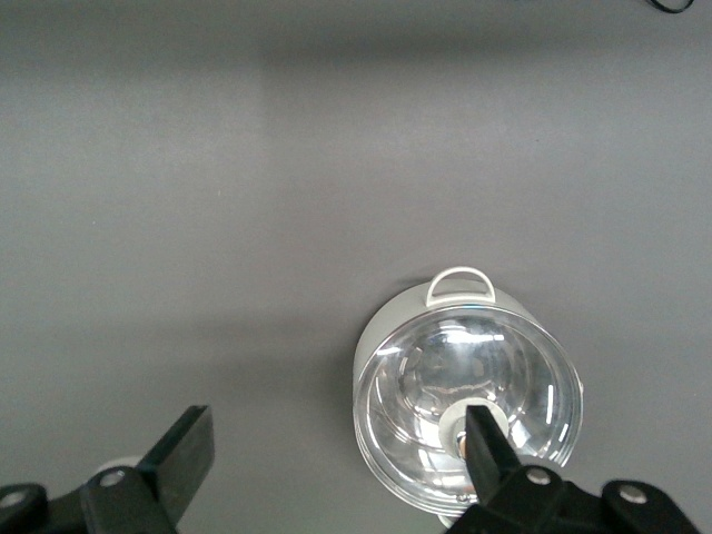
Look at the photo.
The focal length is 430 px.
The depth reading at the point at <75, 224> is 56 cm.
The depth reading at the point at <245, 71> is 52 cm.
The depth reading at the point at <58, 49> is 52 cm.
